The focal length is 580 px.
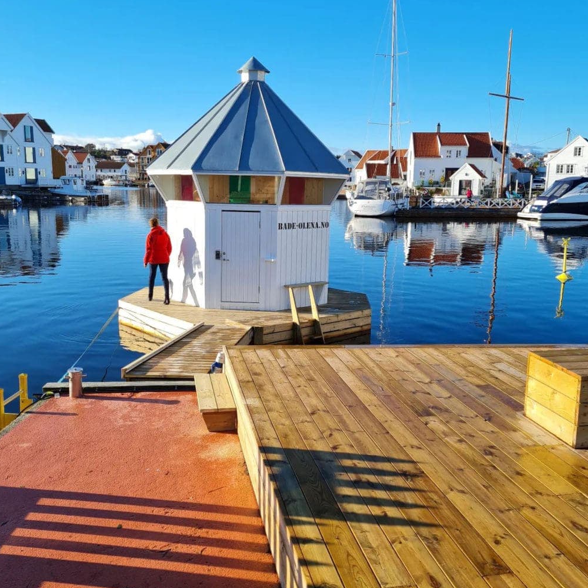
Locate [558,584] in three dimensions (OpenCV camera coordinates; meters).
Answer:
(1.49, 1.63, 3.22)

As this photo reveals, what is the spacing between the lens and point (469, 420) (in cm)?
553

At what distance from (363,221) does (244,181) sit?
44.9 m

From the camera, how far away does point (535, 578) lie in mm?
3268

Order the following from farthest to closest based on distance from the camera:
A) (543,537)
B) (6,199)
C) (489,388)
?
(6,199), (489,388), (543,537)

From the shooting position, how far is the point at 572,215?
52.8 m

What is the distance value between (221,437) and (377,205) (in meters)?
52.7

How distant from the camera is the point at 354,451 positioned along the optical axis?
488 cm

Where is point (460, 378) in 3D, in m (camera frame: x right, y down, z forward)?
(1.97, 0.99, 6.78)

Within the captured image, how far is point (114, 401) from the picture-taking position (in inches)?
308

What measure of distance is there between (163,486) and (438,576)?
10.3 ft

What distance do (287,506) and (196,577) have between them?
95 cm

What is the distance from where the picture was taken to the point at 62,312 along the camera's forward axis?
17161 millimetres

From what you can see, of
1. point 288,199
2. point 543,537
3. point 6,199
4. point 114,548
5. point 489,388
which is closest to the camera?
point 543,537

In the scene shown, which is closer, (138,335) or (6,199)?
(138,335)

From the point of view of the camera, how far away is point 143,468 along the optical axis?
235 inches

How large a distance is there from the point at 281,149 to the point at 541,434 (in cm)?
892

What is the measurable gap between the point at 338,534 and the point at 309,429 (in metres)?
1.67

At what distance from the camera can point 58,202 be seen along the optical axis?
7618 cm

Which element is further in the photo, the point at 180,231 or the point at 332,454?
the point at 180,231

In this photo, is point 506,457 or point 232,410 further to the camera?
point 232,410

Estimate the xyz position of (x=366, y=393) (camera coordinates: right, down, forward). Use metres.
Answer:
(0.80, 1.08, 6.29)

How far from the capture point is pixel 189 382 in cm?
845
